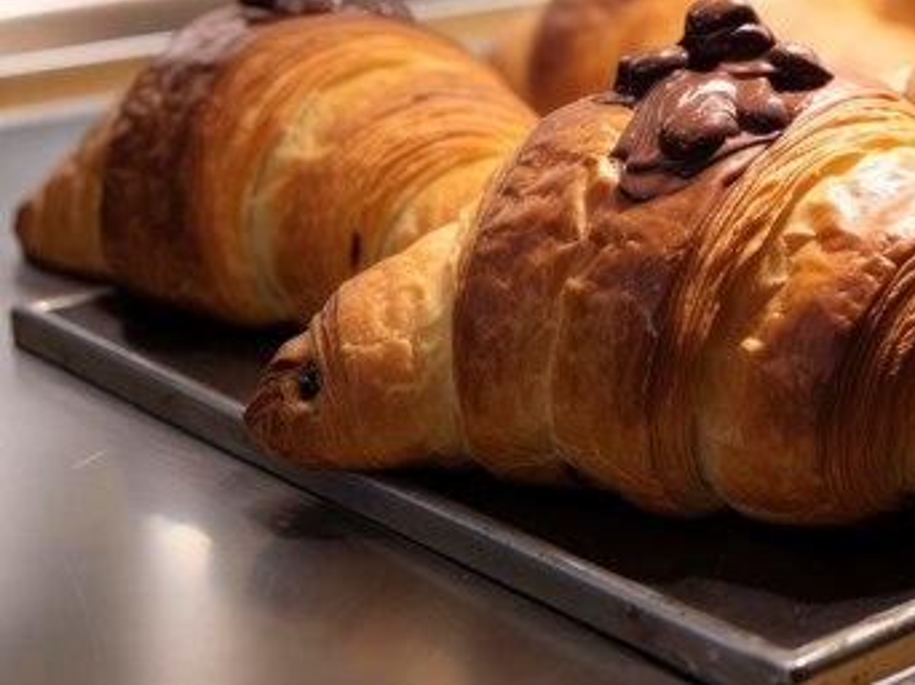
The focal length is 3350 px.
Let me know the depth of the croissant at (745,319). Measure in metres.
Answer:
Around 0.549 metres.
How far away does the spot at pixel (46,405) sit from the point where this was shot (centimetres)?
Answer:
Around 62.6 centimetres.
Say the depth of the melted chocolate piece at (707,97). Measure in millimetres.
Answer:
Around 566 millimetres.
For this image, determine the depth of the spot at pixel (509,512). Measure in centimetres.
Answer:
Around 56.6 centimetres.
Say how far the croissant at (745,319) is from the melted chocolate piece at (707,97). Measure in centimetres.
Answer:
Around 4.1 centimetres.
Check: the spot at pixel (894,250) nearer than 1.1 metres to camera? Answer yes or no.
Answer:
Yes.
